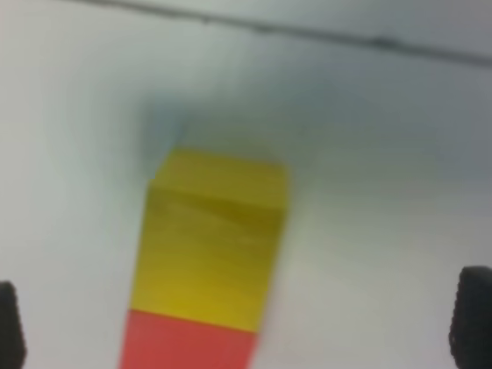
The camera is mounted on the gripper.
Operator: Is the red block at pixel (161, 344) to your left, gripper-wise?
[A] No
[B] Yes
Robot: [B]
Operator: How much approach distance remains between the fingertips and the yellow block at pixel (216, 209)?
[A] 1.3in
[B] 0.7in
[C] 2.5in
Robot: [A]
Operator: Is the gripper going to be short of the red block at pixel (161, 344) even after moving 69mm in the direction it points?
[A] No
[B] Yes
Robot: [A]
